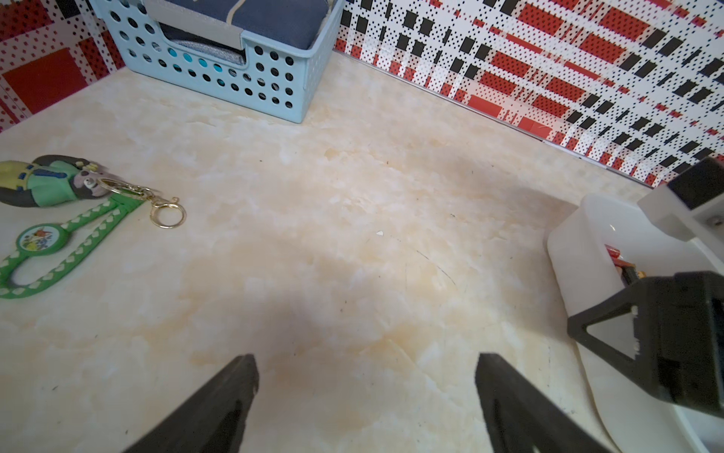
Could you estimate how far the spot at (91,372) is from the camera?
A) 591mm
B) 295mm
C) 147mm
C
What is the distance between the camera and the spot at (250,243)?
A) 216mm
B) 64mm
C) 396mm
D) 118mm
A
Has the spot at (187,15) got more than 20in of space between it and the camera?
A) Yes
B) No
B
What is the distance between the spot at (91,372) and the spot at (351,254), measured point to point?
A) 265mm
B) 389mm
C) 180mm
C
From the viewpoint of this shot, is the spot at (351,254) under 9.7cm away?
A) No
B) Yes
A
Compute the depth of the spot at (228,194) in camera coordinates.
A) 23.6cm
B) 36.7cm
A
